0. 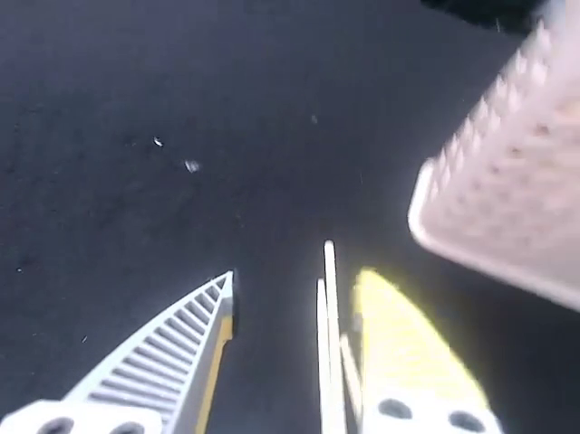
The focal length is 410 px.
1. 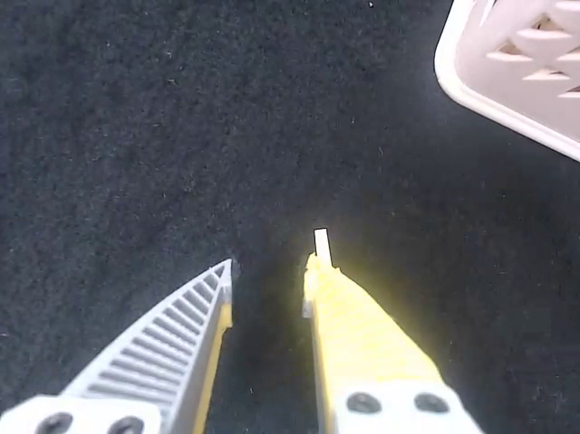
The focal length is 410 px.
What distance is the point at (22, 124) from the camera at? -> 14.9 cm
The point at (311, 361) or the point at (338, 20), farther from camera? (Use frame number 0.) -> the point at (338, 20)
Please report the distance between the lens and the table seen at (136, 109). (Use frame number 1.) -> 15.6 cm
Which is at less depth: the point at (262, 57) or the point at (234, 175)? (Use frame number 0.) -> the point at (234, 175)
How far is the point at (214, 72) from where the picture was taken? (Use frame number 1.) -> 16.2 cm
